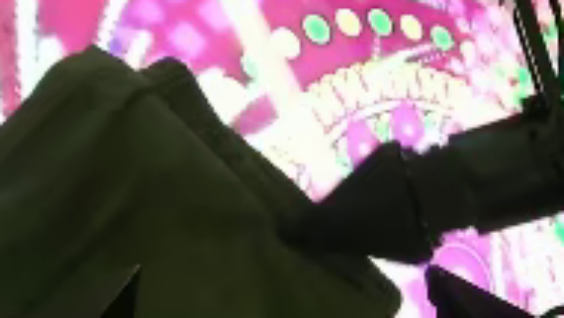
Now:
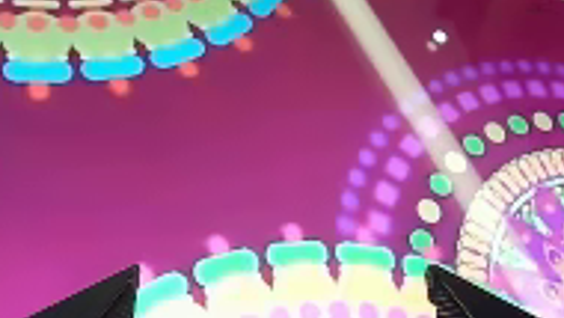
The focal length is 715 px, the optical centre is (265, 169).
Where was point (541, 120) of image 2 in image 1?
[360, 24]
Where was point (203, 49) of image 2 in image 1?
out of view
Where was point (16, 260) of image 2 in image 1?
out of view
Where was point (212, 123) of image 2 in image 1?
out of view
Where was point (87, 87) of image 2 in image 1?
out of view
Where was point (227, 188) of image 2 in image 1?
out of view
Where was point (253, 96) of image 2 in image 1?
out of view
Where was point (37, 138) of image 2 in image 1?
out of view
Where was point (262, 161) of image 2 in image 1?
out of view
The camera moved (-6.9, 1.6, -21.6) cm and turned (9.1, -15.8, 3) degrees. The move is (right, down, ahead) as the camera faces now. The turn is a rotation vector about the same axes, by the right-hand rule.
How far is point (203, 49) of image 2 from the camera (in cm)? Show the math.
Match in image 1: out of view, so can't triangulate
Depth ≈ 63.4 cm
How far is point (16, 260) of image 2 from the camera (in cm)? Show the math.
Match in image 1: out of view, so can't triangulate
Depth ≈ 50.2 cm
